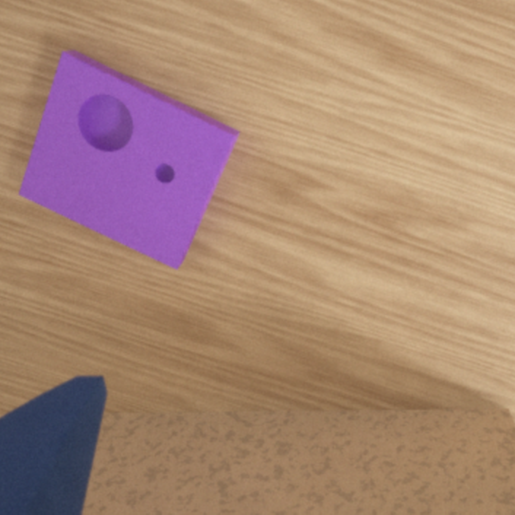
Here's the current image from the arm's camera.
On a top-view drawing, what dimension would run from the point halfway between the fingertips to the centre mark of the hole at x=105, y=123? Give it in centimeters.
11 centimeters
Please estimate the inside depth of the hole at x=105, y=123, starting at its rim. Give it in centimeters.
1 centimeter
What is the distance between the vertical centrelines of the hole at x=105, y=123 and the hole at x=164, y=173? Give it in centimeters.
3 centimeters
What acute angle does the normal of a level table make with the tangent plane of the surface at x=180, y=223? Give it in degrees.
90 deg
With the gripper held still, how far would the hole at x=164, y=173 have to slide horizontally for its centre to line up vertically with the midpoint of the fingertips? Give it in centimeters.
8 centimeters
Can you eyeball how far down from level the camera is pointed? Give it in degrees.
67 deg
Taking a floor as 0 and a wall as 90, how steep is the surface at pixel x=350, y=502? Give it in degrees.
90 deg
